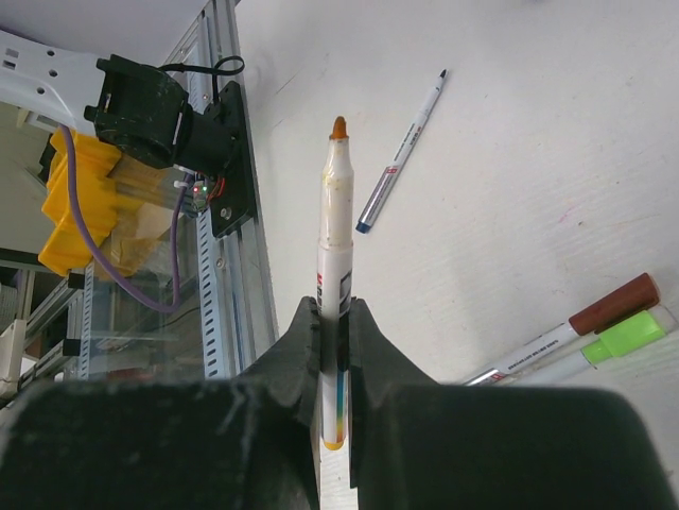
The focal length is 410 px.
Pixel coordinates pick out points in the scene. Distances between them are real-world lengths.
I'd like to know the distance between the point at column 91, row 207 and the point at column 56, row 203. No need to be exact. -> 10 centimetres
Tell me the distance from the viewpoint to the point at column 454, row 39. No need to be exact. -> 31 centimetres
Between the point at column 517, row 169 and the point at column 91, row 207, which is at greater depth? -> the point at column 91, row 207
How far is the point at column 477, row 84 located from the point at column 545, row 72? No need to be exact. -> 5 centimetres
I'd like to know which is nearer the camera: the point at column 56, row 203 or the point at column 487, row 292. -> the point at column 487, row 292
